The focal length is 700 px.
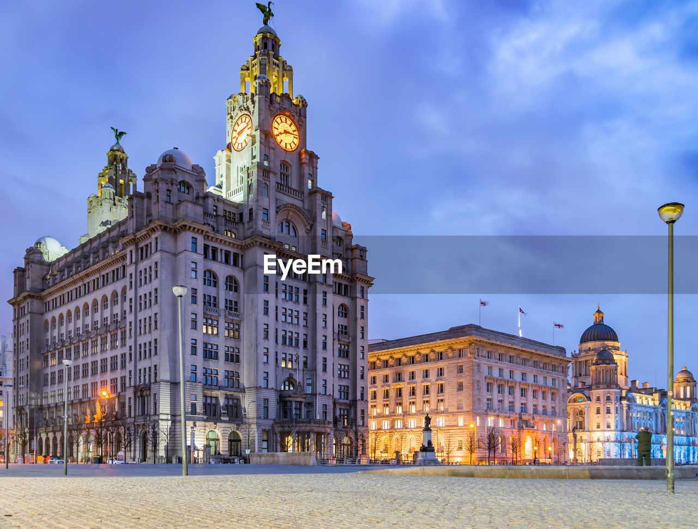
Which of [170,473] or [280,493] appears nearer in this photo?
[280,493]

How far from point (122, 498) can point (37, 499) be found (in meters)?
2.10

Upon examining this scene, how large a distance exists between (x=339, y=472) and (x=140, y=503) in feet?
88.2

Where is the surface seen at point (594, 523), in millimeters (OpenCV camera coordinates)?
(4372, 4625, 12484)

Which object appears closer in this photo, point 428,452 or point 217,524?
point 217,524

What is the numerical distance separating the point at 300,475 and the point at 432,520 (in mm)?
21869

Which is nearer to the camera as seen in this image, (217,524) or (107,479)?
(217,524)

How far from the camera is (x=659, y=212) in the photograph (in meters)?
22.9

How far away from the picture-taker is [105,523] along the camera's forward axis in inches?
493

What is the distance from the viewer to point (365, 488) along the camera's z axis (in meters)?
21.7

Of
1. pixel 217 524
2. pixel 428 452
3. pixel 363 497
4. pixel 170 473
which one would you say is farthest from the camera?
pixel 428 452

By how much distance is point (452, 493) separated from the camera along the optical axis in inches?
799

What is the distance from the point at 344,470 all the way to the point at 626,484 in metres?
26.3

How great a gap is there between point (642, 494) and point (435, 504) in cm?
755

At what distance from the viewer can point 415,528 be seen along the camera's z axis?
1167 cm

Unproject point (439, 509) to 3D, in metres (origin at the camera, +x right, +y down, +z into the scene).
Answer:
(1.96, 5.27, 15.09)

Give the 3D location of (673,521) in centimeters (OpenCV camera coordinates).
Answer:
(605, 478, 1305)

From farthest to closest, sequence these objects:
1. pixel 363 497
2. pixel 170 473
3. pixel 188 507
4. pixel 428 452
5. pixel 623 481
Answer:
pixel 428 452 > pixel 170 473 > pixel 623 481 > pixel 363 497 > pixel 188 507

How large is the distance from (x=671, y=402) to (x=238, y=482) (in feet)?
49.5

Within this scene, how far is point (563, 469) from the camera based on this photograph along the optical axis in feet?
99.2

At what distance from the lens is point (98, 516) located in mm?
13672

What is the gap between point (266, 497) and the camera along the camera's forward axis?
18188mm

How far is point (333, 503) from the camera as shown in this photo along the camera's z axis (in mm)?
16391
